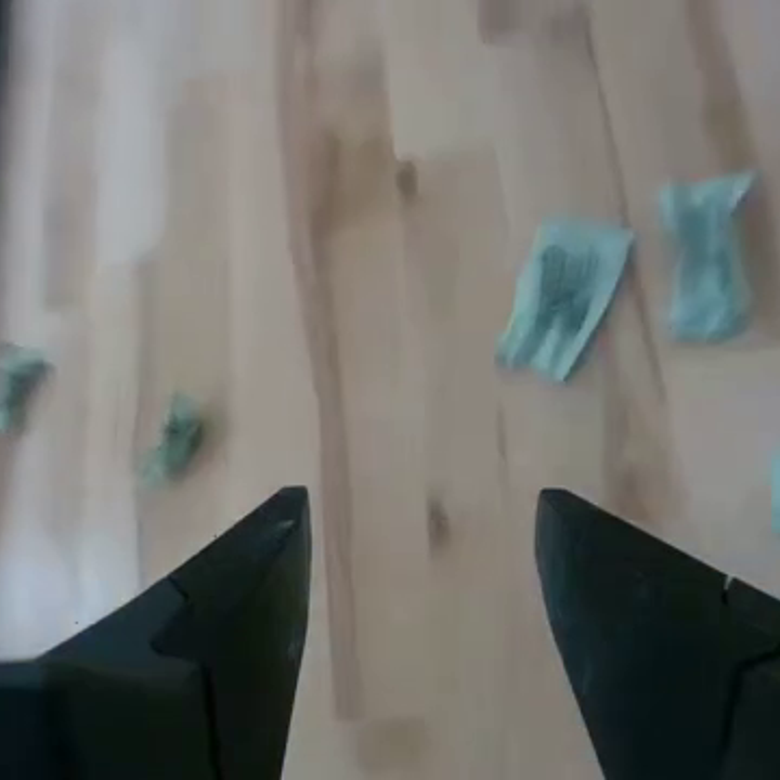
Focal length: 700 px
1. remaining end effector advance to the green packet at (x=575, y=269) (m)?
The green packet at (x=575, y=269): 0.156 meters.
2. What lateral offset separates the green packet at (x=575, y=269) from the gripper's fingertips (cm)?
Roughly 6.6 centimeters to the right.
